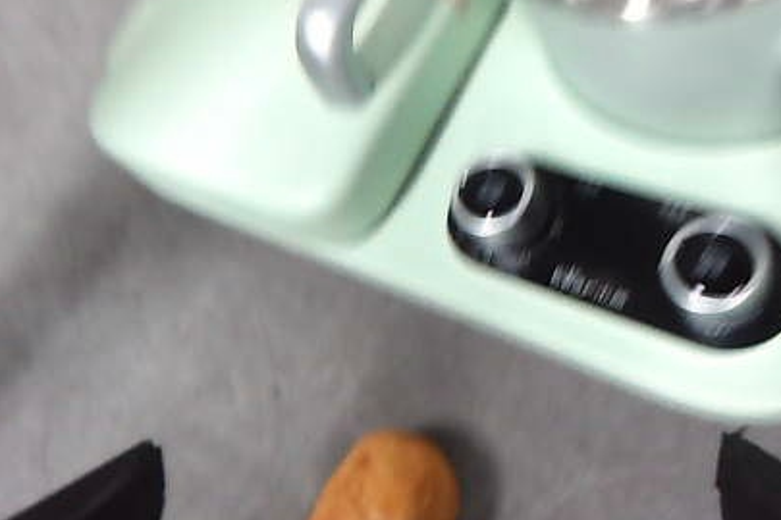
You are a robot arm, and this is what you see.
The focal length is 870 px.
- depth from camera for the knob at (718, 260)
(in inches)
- 11.2in
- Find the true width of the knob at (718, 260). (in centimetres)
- 3.5cm
